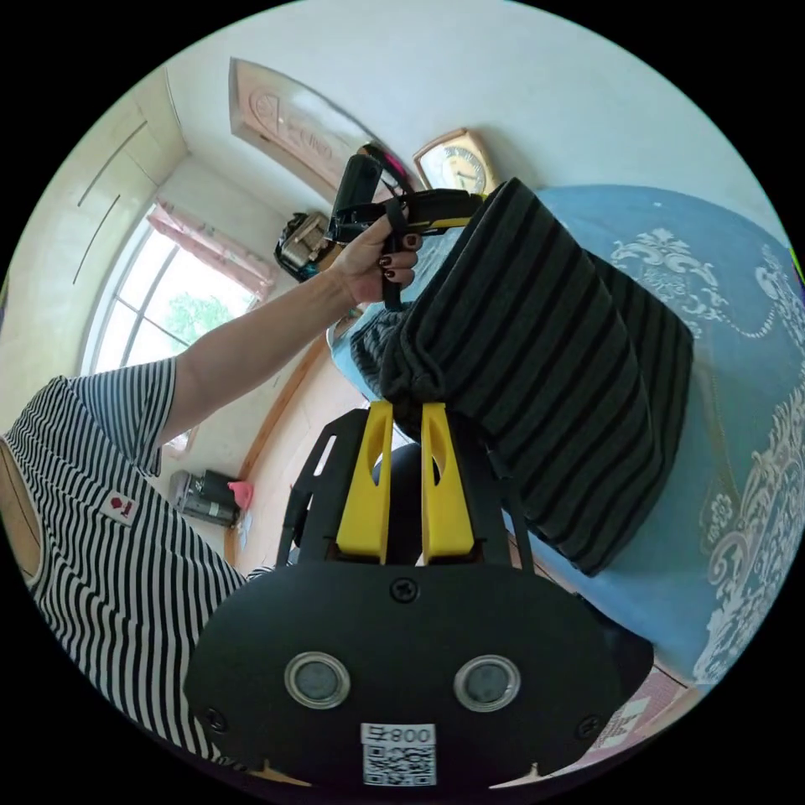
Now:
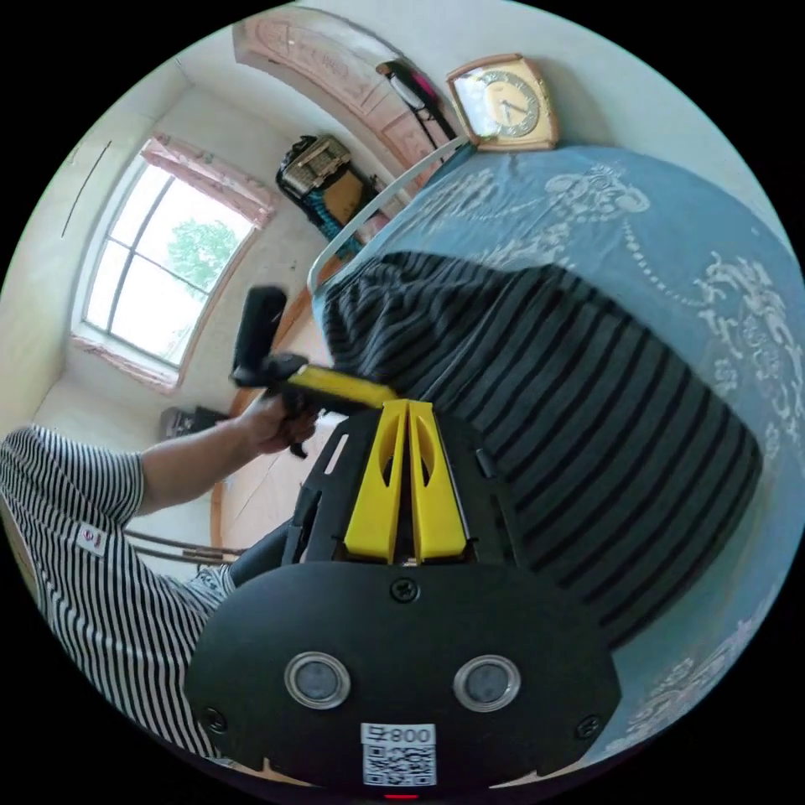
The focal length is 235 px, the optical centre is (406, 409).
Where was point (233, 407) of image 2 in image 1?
[243, 469]
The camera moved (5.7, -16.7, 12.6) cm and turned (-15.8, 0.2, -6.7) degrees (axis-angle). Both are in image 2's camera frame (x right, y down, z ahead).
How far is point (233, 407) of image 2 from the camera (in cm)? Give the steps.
Match in image 1: (243, 469)
Lens distortion: too large to triangulate
Depth ≈ 331.8 cm
